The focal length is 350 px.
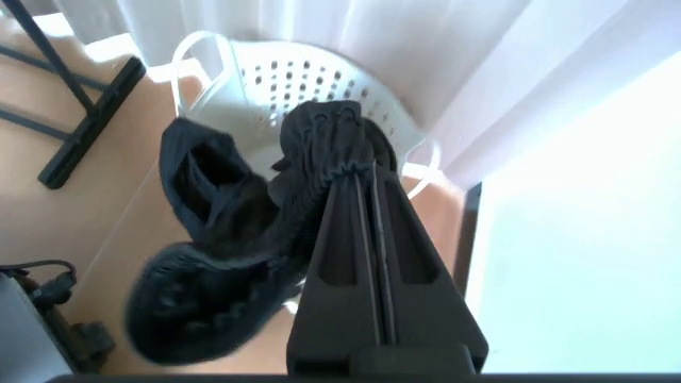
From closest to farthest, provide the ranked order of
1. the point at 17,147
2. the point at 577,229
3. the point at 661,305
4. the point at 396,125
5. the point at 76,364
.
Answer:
the point at 661,305, the point at 76,364, the point at 577,229, the point at 396,125, the point at 17,147

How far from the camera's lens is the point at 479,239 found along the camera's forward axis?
0.872 metres

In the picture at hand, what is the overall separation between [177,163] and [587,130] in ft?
2.454

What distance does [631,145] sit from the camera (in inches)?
21.46

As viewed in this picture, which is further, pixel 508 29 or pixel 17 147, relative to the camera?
pixel 17 147

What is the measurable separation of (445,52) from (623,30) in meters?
0.267

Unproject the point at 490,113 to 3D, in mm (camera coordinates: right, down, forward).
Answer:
(337, -171, 753)

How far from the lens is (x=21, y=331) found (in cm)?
50.1

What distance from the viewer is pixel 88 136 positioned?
2.788ft

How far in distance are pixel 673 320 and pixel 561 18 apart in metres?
0.441

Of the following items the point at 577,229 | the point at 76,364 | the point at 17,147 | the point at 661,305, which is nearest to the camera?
the point at 661,305

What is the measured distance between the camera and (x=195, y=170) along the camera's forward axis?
548 millimetres

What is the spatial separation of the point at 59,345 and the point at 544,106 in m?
0.932

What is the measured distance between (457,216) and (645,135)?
50.9cm

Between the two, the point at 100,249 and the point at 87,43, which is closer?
the point at 100,249

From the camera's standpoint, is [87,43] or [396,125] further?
[87,43]

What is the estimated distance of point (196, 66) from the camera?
995 millimetres

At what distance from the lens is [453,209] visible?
1.003m

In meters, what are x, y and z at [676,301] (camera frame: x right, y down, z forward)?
(0.404, 0.131, 0.404)

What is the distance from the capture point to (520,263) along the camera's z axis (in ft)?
2.295

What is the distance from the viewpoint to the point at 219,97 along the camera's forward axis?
2.220 ft

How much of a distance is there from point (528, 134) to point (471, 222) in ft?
0.903

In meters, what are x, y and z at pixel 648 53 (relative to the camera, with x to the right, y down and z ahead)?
(0.478, -0.211, 0.520)
